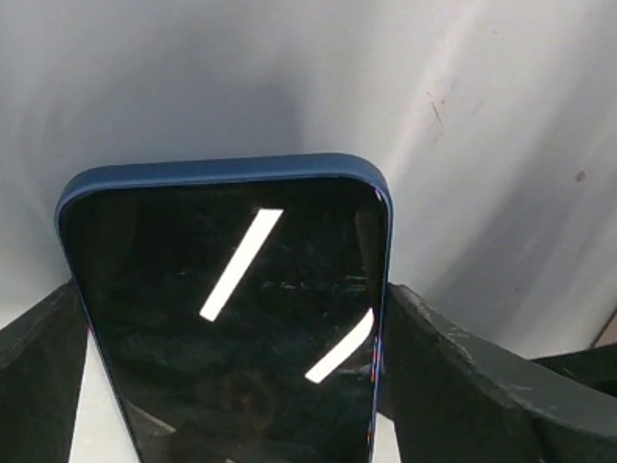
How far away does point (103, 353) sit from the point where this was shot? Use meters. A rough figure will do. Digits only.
0.15
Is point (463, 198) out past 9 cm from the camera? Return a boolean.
true
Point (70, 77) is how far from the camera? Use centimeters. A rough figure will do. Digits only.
12
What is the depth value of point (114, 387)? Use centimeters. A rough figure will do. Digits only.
16
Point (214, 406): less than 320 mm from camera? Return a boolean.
true
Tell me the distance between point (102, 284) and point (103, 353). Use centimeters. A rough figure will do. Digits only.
2
